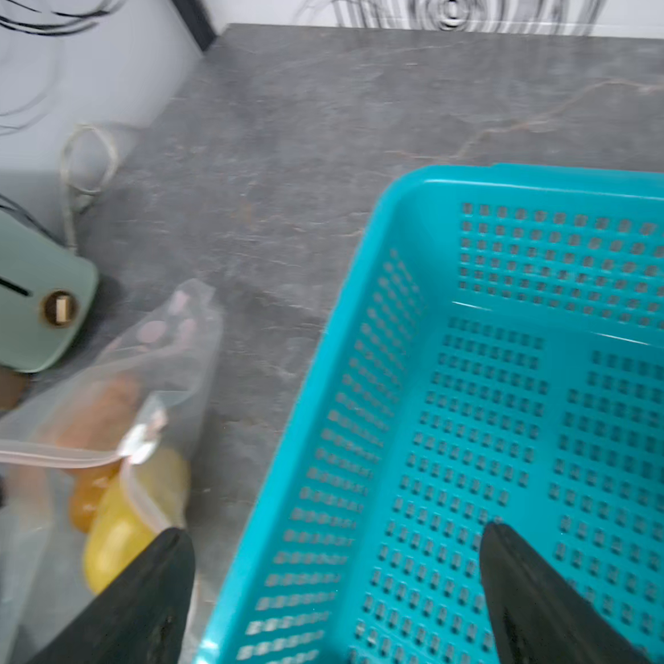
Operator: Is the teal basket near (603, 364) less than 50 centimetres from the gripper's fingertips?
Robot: yes
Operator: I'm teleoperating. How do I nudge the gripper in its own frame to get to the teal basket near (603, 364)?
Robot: right 18.1 centimetres, down 5.1 centimetres and forward 16.2 centimetres
